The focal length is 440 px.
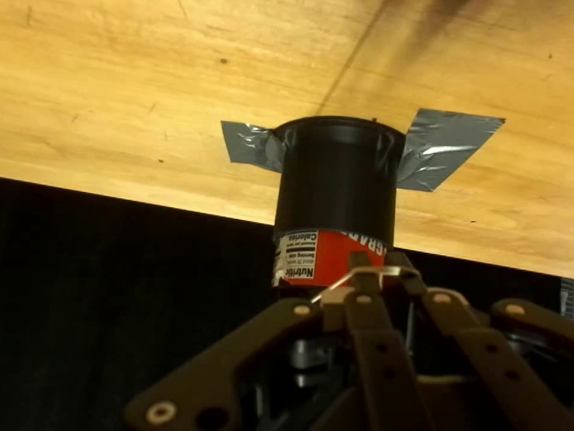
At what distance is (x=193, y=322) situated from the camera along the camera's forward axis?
2.141ft

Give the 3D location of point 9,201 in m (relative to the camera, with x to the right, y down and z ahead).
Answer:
(-0.402, -0.020, 0.649)

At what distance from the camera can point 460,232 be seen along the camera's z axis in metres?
0.466

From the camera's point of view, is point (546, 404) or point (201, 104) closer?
point (546, 404)

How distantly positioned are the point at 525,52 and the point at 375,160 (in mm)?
103

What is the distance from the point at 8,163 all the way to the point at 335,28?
35.9 cm

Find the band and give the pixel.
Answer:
(341,281)

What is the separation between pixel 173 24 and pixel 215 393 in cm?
17.0

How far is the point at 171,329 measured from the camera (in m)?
0.644

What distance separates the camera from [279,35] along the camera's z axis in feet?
0.650

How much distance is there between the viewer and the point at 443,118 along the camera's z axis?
24.9 cm

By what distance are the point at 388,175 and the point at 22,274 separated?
564 mm

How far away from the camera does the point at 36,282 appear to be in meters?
0.625

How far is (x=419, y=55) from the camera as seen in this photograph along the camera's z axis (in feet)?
0.659

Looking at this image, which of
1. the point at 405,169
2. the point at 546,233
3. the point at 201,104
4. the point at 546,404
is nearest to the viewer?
the point at 546,404

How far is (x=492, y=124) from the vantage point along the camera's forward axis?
249 mm

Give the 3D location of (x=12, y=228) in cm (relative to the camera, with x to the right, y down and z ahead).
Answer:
(-39.0, 1.9, 63.8)

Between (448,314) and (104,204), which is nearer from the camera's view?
(448,314)
